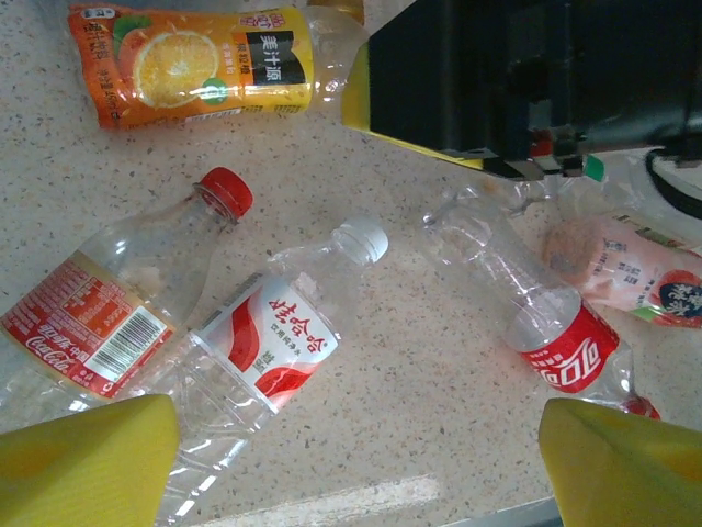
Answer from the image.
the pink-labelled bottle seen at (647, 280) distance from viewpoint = 334 millimeters.
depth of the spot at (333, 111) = 317 millimeters.
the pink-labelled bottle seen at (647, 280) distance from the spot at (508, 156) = 257 millimeters.
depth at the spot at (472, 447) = 311 millimeters.
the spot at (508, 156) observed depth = 155 millimeters.
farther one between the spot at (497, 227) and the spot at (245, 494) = The spot at (497, 227).
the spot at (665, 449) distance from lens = 69 millimeters.
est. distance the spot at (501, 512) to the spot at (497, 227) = 210 millimeters.
